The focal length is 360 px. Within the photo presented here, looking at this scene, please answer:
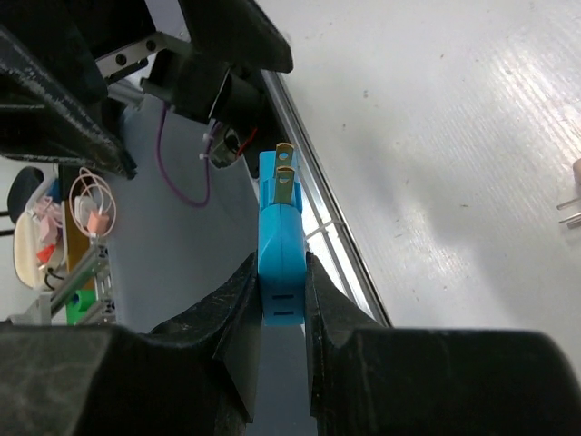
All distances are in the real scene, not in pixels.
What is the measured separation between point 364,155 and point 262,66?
0.221m

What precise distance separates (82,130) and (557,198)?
311 mm

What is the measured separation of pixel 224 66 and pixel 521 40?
0.292 metres

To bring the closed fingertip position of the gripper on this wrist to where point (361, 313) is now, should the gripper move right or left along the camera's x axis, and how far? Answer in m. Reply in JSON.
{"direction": "right", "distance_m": 0.020}

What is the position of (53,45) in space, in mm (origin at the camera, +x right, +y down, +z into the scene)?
(-112, -78, 162)

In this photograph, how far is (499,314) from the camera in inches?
11.17

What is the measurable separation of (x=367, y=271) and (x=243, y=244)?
185 millimetres

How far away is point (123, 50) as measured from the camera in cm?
20.1

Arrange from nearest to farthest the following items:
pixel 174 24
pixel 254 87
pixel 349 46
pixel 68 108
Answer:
pixel 68 108 → pixel 349 46 → pixel 254 87 → pixel 174 24

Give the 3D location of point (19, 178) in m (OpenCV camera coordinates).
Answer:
(-1.183, -0.160, 1.501)

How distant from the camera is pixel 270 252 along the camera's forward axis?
123 millimetres

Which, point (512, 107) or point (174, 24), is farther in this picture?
point (174, 24)

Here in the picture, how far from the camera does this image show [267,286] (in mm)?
104

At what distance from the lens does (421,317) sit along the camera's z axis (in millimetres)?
323

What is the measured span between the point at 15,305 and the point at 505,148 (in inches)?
60.99

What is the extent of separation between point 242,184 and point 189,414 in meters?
0.465

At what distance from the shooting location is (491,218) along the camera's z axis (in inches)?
11.69

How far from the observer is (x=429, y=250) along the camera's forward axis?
0.326 meters

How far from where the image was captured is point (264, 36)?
0.553ft

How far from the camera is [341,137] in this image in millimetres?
407

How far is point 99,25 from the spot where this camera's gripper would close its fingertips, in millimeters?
164

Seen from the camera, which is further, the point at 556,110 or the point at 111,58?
the point at 556,110

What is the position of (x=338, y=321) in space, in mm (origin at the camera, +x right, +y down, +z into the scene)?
(9, 23, 80)

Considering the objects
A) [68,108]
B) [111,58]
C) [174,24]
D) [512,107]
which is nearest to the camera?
[68,108]

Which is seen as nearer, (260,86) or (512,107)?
(512,107)

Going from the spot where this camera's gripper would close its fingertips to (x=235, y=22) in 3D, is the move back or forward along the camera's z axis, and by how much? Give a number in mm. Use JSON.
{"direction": "forward", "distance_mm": 25}

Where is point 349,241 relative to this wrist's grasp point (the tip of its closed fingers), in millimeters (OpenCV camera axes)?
(61, 8, 232)
